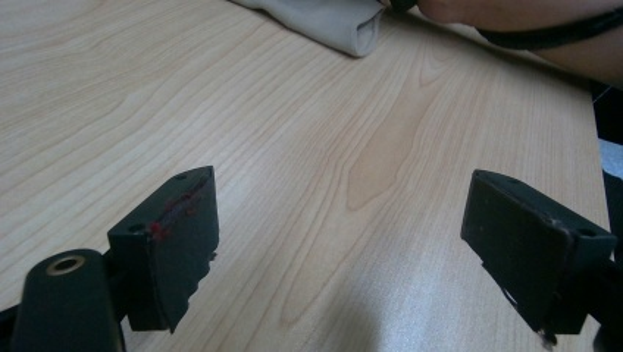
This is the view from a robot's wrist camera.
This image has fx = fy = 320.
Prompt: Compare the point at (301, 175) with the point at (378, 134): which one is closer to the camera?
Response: The point at (301, 175)

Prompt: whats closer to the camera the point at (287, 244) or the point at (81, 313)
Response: The point at (81, 313)

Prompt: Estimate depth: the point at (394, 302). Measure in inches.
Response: 4.9in

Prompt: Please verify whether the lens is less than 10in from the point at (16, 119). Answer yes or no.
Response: Yes

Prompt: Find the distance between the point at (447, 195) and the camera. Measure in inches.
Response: 6.5in

